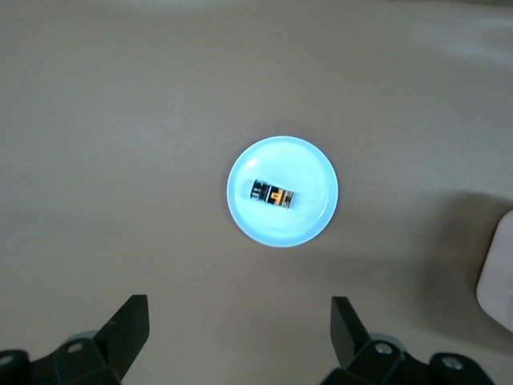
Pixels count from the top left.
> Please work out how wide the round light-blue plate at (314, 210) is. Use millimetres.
That'd be about 187 millimetres.
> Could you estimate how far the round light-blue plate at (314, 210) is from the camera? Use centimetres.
53.2 centimetres.
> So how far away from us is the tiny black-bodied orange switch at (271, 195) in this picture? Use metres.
The tiny black-bodied orange switch at (271, 195) sits about 0.500 metres away.
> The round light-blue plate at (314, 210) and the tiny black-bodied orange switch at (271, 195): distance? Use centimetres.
8.6 centimetres or so.
